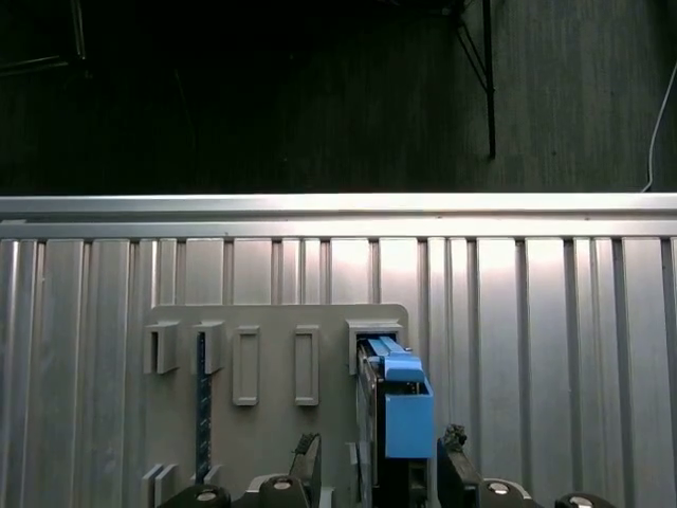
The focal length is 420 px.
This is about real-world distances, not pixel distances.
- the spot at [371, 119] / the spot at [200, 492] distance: 112 cm
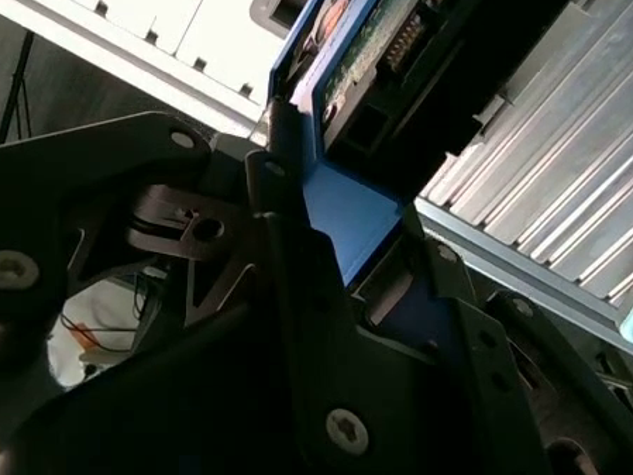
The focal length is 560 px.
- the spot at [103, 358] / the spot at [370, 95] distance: 158 cm
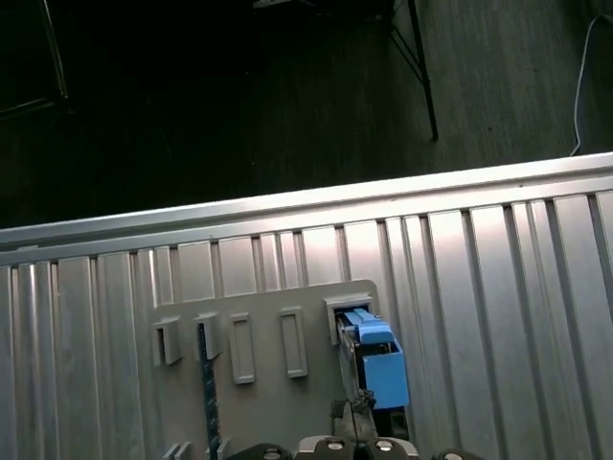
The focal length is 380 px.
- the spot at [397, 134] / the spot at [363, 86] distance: 19 cm
